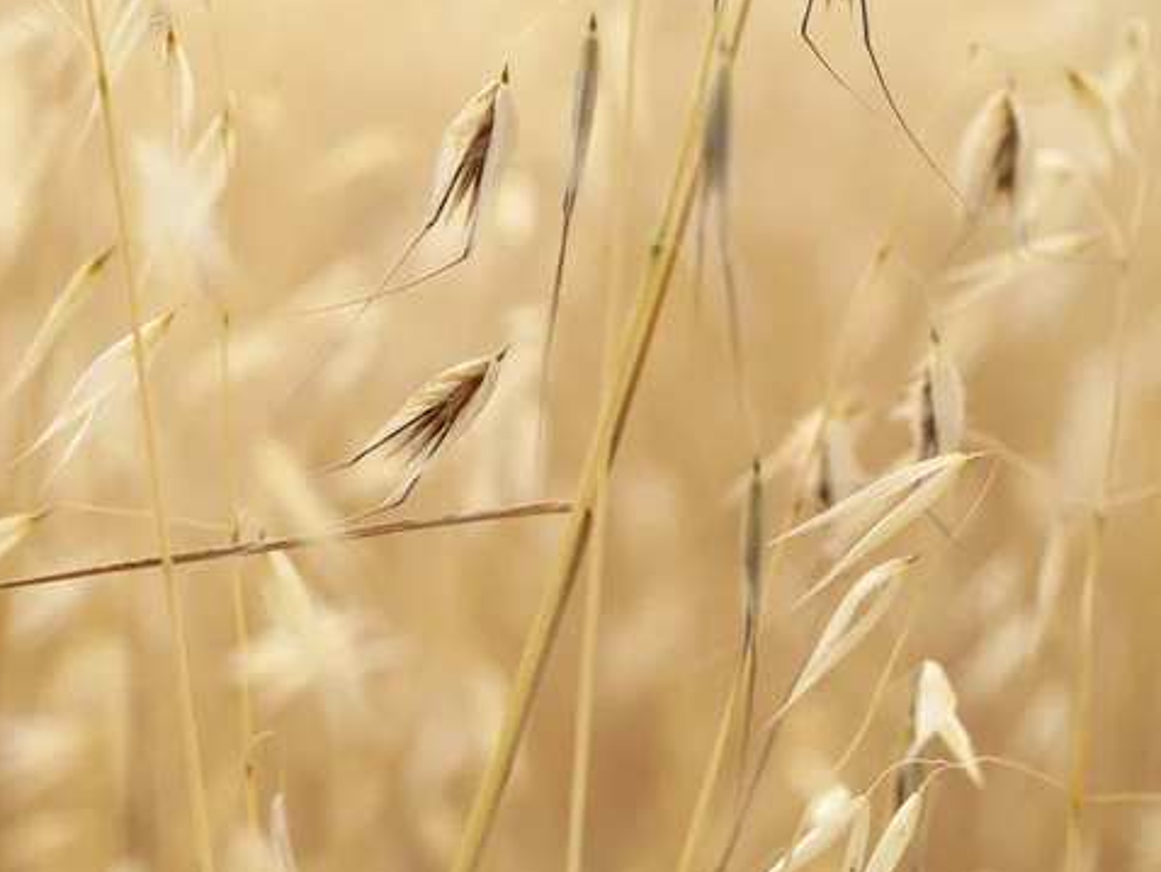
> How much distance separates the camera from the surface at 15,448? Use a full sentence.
The depth of the surface at 15,448 is 438 mm.
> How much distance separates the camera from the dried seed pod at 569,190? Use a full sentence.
The depth of the dried seed pod at 569,190 is 277 mm.
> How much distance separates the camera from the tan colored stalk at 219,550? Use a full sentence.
The depth of the tan colored stalk at 219,550 is 277 mm.
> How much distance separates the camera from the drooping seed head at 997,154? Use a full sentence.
The depth of the drooping seed head at 997,154 is 366 mm.
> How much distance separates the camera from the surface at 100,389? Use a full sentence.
The depth of the surface at 100,389 is 322 mm.
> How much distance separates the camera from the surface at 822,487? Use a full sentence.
The depth of the surface at 822,487 is 369 mm.
